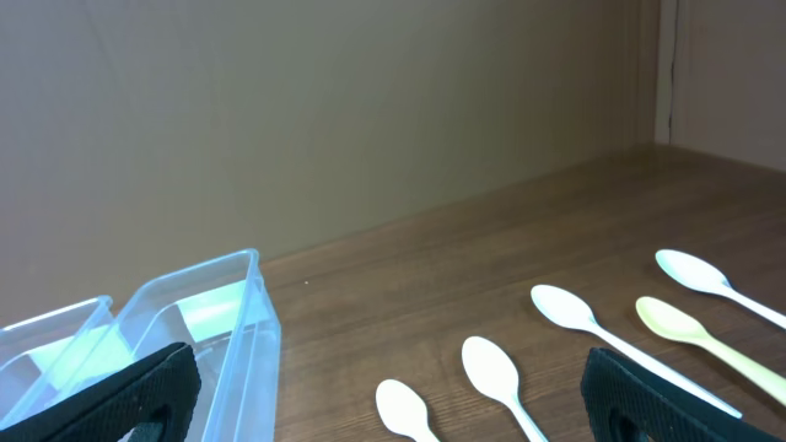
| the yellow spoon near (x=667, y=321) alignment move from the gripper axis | 22.1 centimeters to the right; 13.3 centimeters down. |
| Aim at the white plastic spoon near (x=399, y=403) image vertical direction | Down. |
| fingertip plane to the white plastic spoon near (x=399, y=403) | 15.2 centimeters. |
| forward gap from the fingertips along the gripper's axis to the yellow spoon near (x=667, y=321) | 18.3 centimeters. |
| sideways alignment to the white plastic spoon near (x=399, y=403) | 0.7 centimeters to the right. |
